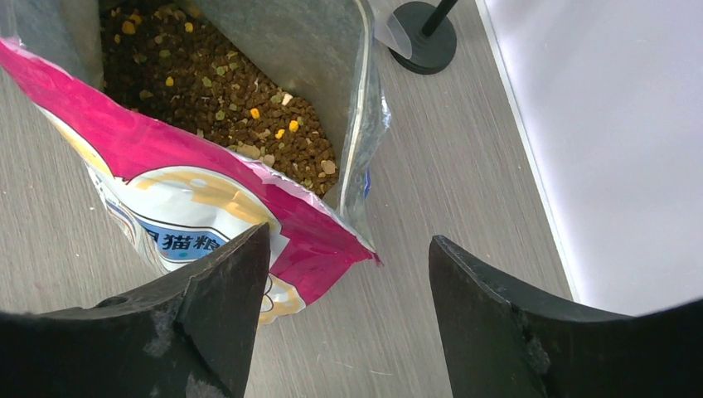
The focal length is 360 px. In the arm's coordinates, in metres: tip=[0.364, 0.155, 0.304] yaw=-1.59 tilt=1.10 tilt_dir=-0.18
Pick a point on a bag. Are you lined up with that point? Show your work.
Bag: at (186, 192)
Going straight down, the gripper lands at: (346, 240)
Error right in the picture ≈ -0.062 m
Error up in the picture ≈ 0.016 m
Picture right, in the arm's axes = (cos(yaw), sin(yaw)) = (cos(-1.59), sin(-1.59)) = (-0.019, -1.000)
Picture up, in the arm's axes = (-sin(yaw), cos(yaw)) = (1.000, -0.019)
Move = error right · picture right + error up · picture up = -0.062 · (-0.019, -1.000) + 0.016 · (1.000, -0.019) = (0.017, 0.062) m
New position = tip + move = (0.364, 0.155) + (0.017, 0.062) = (0.381, 0.217) m
Distance to move = √(0.017² + 0.062²) = 0.064 m
Lined up (within 0.02 m)? 0.064 ≥ 0.02, so no
